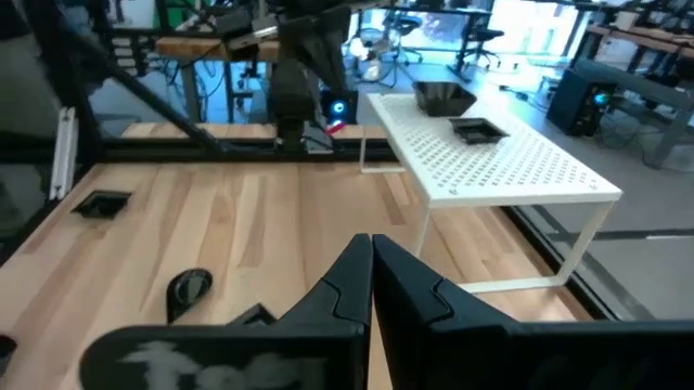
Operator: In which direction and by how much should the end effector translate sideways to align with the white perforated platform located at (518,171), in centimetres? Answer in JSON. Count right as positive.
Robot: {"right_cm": 19.3}
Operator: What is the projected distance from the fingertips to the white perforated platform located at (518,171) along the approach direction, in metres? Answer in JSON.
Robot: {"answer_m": 0.300}
